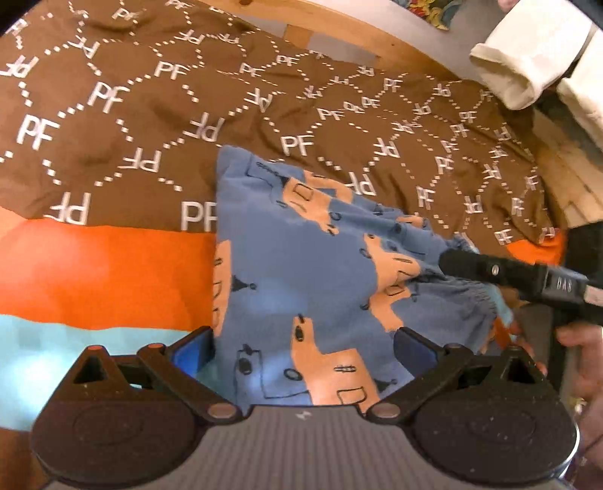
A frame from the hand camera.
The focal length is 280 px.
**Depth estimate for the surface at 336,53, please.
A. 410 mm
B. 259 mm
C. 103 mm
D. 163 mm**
A

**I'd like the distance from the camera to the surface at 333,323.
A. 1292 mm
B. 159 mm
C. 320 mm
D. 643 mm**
B

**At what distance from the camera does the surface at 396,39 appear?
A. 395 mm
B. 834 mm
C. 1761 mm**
A

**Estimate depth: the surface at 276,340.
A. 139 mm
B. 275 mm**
A

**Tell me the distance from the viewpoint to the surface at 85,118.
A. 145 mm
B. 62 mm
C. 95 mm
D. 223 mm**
A

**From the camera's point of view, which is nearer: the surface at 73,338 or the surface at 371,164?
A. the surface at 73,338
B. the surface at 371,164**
A

